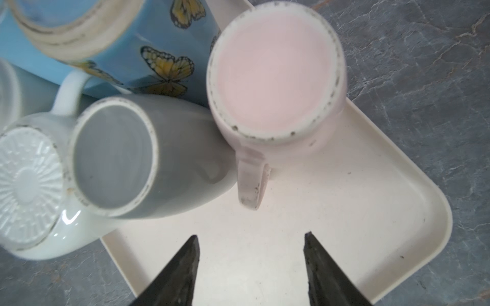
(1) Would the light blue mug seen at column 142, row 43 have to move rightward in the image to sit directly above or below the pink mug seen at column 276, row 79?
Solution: yes
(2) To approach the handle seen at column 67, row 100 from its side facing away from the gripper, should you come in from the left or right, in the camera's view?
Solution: left
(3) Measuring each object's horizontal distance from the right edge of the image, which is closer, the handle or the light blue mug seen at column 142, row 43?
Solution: the light blue mug
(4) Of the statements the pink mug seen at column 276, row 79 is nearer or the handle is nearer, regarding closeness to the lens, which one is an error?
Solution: the handle is nearer
